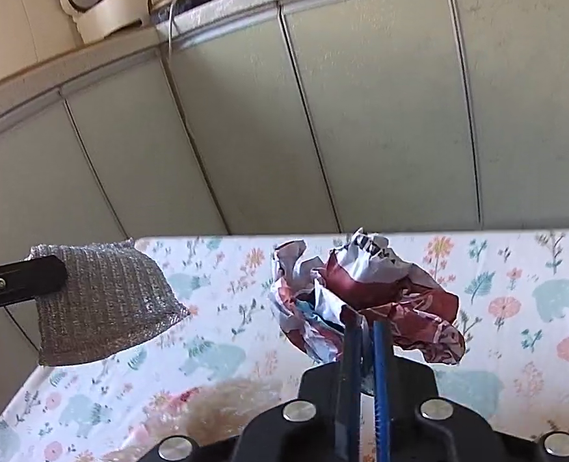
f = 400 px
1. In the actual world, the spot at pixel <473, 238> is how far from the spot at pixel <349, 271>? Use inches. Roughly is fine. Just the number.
8
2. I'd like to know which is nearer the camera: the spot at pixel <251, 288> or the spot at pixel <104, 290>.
spot at pixel <104, 290>
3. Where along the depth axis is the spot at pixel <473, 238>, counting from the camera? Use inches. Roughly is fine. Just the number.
12
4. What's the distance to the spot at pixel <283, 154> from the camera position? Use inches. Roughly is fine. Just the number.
43
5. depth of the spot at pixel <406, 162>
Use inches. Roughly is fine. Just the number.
38
